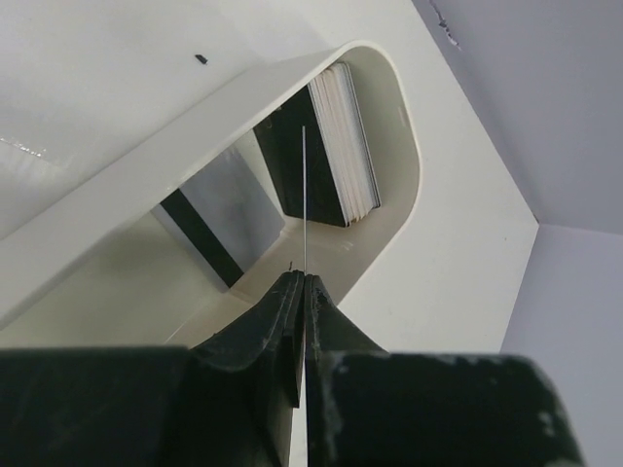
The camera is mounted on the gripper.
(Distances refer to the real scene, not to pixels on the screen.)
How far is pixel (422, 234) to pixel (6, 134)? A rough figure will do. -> I get 33 centimeters.
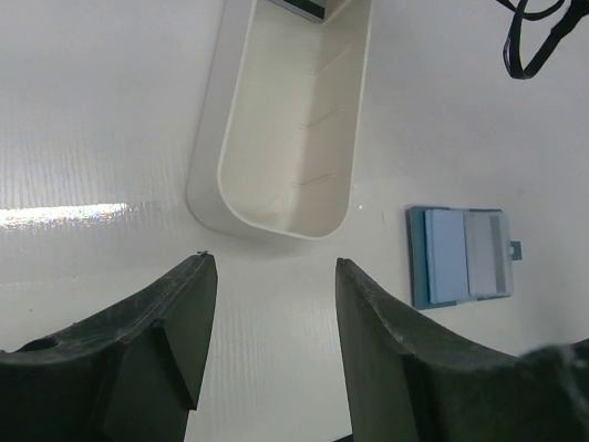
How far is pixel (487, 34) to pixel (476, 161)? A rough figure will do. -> I get 17 centimeters.
